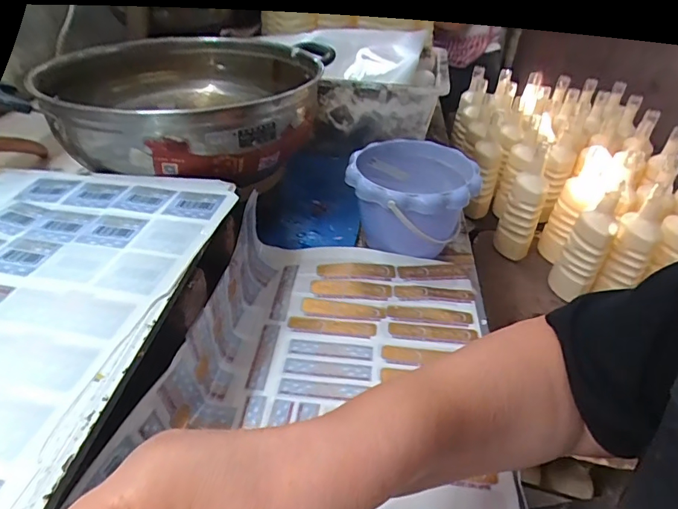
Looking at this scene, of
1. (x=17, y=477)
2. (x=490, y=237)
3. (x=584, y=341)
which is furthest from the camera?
(x=490, y=237)

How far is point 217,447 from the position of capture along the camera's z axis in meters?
0.178

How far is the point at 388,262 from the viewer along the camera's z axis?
0.558 metres

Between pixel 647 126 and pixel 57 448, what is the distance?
1.311 m

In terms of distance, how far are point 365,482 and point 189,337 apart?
22.6 centimetres

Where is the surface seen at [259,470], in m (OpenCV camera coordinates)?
(-0.030, 0.080, 0.174)

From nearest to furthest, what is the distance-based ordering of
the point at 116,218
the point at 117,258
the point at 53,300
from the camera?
the point at 53,300
the point at 117,258
the point at 116,218

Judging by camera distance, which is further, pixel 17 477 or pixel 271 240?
pixel 271 240

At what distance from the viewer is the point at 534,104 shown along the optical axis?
1.387m

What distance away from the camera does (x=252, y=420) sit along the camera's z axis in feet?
1.316

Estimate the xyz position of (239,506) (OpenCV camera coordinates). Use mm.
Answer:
(-35, 90, 166)

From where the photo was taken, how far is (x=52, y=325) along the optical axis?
0.312 m

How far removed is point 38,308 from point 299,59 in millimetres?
429

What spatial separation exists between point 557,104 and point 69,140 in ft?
4.249

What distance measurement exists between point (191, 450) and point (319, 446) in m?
0.049

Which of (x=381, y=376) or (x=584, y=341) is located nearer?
(x=584, y=341)

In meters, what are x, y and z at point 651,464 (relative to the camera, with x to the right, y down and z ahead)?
(0.144, 0.097, 0.215)

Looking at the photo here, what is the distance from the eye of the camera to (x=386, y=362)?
1.498 ft

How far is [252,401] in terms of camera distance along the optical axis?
1.364ft

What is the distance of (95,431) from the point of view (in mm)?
258

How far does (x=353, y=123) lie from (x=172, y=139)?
38.0 centimetres

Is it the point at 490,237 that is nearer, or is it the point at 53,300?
the point at 53,300

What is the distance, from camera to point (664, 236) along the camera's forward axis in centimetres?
86.7
